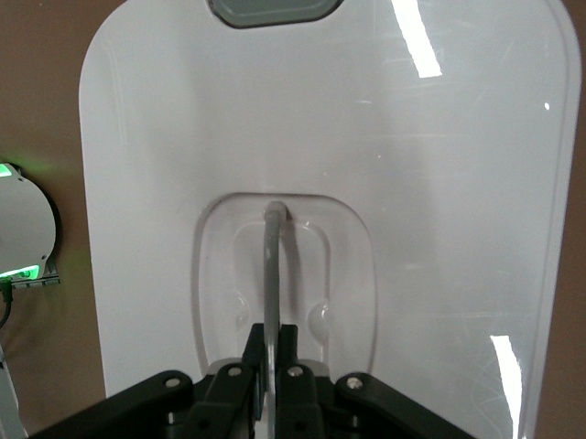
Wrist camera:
### Which is at a greater distance from the camera, the white lid located at 439,210 or the thin grey handle located at 272,274? Tell me briefly.
It would be the white lid.

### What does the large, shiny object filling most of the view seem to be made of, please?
It seems to be made of smooth, glossy plastic.

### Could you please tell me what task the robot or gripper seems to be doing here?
The black gripper seems to be grasping or reaching for the thin part that sticks up from the recess in the large white object.

### Depth of the brown desk located at 37,101 from the viewer? Tell me briefly.
I'd estimate 51.2 centimeters.

### Find the distance between the surface at 102,221 and the camera. Tell me briefly.
Maybe 17.3 centimeters.

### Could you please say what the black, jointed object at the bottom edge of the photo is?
It appears to be the gripper of the robot or hand-held device carrying the camera.

